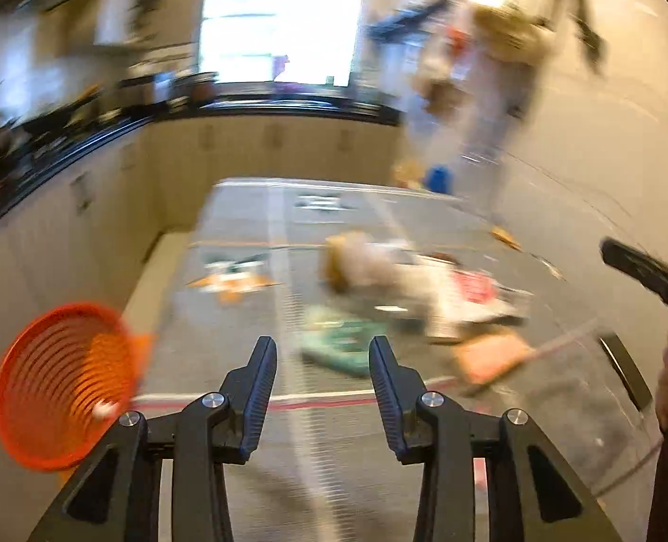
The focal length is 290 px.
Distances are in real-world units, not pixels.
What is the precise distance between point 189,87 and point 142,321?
4.765 feet

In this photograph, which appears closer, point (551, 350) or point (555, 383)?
point (555, 383)

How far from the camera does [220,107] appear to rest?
1.350 meters

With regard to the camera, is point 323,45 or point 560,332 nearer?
point 560,332

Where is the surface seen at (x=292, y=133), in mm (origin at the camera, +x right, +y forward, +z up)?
(-223, 1457, 755)

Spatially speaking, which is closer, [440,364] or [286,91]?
[440,364]

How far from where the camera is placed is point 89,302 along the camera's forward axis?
804mm

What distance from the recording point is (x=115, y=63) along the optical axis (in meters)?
1.194

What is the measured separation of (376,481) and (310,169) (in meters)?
1.611

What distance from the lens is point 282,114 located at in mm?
1385

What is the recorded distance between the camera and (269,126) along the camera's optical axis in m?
1.408

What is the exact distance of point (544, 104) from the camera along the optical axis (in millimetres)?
556

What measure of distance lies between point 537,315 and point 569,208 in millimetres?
408

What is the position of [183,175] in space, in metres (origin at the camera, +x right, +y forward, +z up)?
(-0.870, 1.462, 0.556)

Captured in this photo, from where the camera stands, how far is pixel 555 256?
0.604 metres

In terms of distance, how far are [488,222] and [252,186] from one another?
54.7 cm

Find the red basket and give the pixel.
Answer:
(66, 385)

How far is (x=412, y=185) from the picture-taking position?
1022 mm
